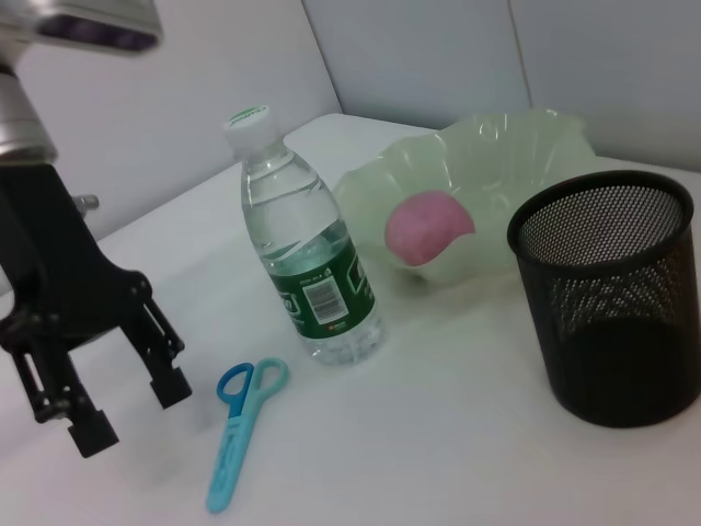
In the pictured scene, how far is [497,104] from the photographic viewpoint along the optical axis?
663 millimetres

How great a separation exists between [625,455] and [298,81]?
0.71 metres

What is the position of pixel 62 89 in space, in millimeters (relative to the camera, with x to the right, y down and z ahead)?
(-337, -200, 764)

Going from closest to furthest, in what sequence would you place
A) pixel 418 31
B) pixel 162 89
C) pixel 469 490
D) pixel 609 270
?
pixel 609 270
pixel 469 490
pixel 418 31
pixel 162 89

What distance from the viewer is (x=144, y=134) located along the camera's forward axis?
82.6 cm

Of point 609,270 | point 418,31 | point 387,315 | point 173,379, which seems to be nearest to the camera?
point 609,270

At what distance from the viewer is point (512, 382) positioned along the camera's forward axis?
387mm

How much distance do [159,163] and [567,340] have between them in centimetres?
65.6

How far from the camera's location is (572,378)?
13.13 inches

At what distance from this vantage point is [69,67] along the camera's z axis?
0.76 m

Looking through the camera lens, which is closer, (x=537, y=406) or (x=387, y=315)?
(x=537, y=406)

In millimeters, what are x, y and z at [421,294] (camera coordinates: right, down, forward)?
(47, 22, 493)

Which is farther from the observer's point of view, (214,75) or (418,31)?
(214,75)

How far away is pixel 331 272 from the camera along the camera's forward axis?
0.41 m

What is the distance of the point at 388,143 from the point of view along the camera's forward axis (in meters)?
0.77

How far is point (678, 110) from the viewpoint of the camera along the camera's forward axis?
0.49 metres

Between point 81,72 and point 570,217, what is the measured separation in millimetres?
630

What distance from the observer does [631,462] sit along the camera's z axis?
31.8 cm

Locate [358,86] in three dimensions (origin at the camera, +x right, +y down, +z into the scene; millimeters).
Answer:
(1, -236, 880)

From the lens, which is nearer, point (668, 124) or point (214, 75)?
point (668, 124)

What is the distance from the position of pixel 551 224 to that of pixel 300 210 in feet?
0.48

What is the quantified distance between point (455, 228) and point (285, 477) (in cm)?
20.5

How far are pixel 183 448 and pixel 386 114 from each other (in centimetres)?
54.6
